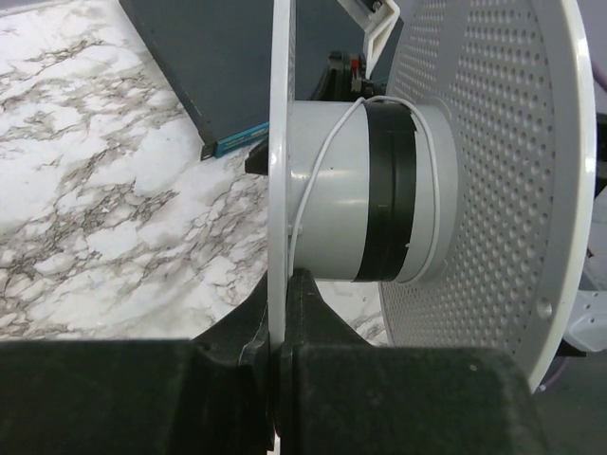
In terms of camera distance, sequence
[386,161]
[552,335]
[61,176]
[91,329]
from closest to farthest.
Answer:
[552,335] → [386,161] → [91,329] → [61,176]

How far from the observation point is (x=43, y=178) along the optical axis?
17.85 inches

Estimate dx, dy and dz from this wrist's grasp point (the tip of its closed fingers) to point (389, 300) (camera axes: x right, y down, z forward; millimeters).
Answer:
(51, 18, 51)

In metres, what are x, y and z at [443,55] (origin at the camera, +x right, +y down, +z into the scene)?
(0.054, -0.070, 0.146)

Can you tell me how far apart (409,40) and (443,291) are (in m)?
0.12

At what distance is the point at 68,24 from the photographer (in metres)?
0.52

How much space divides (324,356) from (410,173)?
109mm

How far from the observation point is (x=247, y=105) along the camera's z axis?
0.53 meters

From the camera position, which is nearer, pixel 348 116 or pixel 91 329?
pixel 348 116

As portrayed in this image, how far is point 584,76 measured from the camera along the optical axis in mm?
81

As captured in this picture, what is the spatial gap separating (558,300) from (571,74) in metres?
0.05

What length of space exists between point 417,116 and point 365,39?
17.0 centimetres

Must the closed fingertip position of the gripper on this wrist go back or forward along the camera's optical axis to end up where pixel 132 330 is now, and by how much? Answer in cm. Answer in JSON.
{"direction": "forward", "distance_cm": 28.9}

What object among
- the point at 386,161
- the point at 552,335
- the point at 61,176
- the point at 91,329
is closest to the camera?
the point at 552,335

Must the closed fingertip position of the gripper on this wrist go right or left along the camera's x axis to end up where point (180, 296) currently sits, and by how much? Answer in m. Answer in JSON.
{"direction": "left", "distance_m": 0.152}

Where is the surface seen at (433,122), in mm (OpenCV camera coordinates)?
(48, -41, 140)

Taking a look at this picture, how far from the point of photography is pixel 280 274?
0.284 feet

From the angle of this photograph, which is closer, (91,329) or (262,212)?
(91,329)

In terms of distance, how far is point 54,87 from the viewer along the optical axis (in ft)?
1.61

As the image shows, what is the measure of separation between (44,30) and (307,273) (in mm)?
597

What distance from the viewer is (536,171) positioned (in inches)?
3.72

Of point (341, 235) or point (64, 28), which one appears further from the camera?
point (64, 28)

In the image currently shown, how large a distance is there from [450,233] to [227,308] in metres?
0.39

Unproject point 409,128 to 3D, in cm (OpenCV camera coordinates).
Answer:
(3.8, -3.8, 13.7)

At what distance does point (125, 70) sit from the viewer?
0.53 m

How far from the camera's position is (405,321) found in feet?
0.58

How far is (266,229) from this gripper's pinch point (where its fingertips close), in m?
0.38
